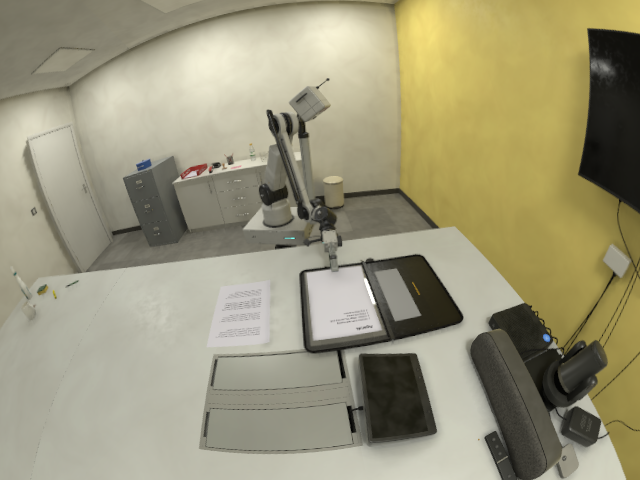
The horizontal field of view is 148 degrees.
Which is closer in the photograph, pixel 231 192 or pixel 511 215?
pixel 511 215

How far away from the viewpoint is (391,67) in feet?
8.20

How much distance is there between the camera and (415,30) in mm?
1849

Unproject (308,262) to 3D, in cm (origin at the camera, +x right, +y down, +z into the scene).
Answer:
(-4.8, 9.4, 103.7)

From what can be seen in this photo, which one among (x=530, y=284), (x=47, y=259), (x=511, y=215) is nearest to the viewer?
(x=530, y=284)

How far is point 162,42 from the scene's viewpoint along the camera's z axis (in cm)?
195.8

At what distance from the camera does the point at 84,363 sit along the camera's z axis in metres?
0.57

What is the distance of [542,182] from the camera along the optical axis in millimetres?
1009

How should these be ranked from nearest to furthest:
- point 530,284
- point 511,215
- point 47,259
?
point 530,284
point 511,215
point 47,259

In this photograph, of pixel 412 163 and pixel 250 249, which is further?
pixel 412 163

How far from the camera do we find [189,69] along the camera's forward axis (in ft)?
7.37

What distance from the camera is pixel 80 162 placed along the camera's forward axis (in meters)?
2.30

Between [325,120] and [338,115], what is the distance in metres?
0.17

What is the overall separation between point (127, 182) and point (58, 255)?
1.53 m

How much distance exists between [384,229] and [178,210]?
8.508 ft

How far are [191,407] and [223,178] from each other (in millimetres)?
2534

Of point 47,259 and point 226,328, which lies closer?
point 226,328

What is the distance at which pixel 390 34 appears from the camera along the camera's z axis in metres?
2.25

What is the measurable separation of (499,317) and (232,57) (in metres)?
3.33

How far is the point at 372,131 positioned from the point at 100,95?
3936 mm

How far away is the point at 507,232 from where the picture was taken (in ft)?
4.59

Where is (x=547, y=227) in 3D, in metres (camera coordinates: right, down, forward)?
(1.330, -0.073, 1.020)

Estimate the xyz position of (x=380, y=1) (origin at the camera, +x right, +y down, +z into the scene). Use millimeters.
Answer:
(737, -2903, 1962)
